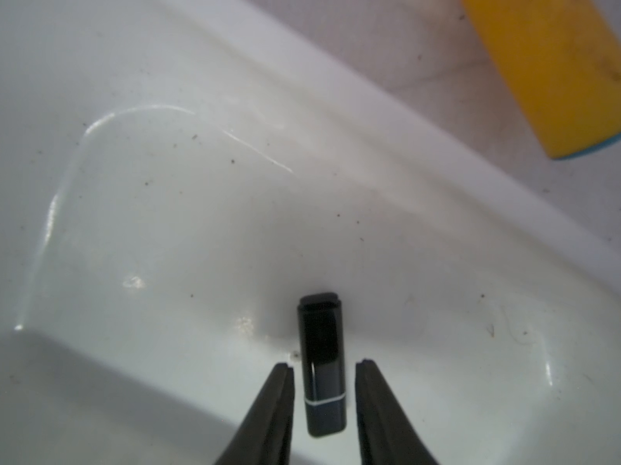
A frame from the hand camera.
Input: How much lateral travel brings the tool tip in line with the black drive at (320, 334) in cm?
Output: 0.2 cm to the left
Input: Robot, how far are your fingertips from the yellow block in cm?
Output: 11.4 cm
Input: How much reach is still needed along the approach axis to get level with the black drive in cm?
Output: 1.1 cm
